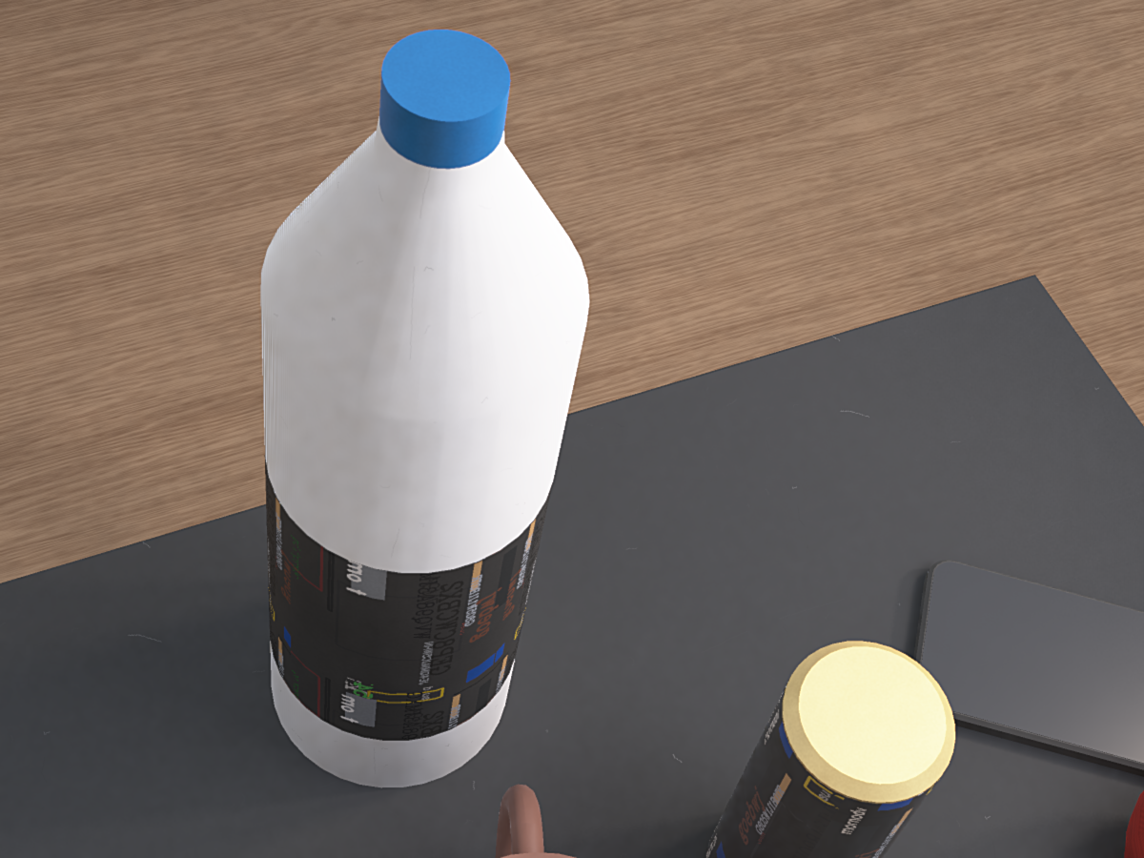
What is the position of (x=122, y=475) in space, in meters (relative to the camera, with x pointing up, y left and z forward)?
(-0.045, 0.439, 1.756)

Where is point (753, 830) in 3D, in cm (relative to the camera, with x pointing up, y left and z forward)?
(-13.0, -5.9, 58.1)

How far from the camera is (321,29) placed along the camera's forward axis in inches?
84.12

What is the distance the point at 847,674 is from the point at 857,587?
0.589 ft

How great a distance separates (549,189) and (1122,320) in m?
0.664

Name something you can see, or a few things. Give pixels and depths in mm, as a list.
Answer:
- bottle (413, 422): 459 mm

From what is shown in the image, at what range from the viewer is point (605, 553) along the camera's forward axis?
0.715 m

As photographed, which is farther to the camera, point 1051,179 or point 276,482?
point 1051,179

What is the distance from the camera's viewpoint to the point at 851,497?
74.5 cm

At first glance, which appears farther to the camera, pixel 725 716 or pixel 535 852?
pixel 725 716

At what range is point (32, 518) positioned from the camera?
1716 mm

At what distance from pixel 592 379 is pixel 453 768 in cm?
125.3

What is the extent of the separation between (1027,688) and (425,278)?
358 mm

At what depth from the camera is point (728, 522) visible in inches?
28.77

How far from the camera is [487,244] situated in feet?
1.447

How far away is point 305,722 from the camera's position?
2.059ft

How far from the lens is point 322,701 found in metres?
0.604

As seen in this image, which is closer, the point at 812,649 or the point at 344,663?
the point at 344,663
